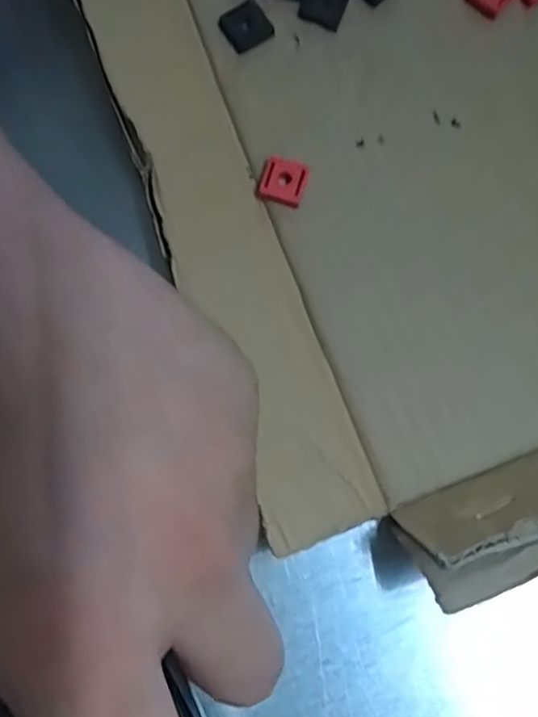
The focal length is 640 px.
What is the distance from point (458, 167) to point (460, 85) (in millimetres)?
26

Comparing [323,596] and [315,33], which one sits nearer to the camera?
[323,596]

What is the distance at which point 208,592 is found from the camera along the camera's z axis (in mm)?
120

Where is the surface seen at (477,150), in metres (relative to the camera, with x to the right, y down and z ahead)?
(0.067, -0.067, 0.205)

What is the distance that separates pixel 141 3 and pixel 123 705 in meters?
0.313

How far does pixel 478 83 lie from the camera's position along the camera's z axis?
0.680 feet

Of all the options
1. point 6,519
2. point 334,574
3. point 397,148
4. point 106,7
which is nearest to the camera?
point 6,519

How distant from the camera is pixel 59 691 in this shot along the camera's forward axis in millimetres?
103

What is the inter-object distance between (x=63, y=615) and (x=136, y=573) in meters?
0.013

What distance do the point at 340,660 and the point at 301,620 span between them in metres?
0.015

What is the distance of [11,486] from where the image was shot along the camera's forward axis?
3.94 inches

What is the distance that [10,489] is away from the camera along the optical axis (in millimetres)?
100

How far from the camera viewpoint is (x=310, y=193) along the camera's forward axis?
0.637 feet

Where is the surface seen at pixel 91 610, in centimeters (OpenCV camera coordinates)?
(-2.9, 4.1, 10.3)

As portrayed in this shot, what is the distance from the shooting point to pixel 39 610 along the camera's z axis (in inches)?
3.97

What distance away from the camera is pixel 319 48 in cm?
20.4

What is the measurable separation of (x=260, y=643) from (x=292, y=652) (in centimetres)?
4.1

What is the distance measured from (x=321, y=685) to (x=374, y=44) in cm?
19.3

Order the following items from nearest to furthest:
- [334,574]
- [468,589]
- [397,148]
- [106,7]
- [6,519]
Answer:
[6,519] < [468,589] < [334,574] < [397,148] < [106,7]

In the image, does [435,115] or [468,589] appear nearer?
[468,589]

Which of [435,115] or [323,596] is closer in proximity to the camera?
[323,596]

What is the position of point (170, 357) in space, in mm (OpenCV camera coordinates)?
(-20, 0, 127)

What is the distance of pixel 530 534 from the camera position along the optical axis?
15.0cm
